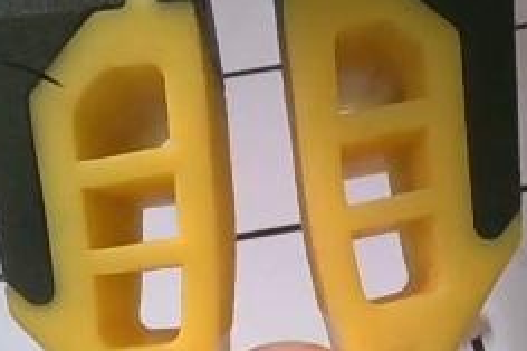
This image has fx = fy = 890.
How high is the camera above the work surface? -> about 0.293 metres
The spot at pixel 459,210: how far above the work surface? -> about 0.208 metres
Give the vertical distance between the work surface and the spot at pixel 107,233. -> about 0.210 metres
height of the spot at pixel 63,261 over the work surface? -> about 0.211 metres
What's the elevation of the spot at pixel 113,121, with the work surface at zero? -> about 0.220 metres
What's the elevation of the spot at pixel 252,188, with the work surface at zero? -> about 0.000 metres
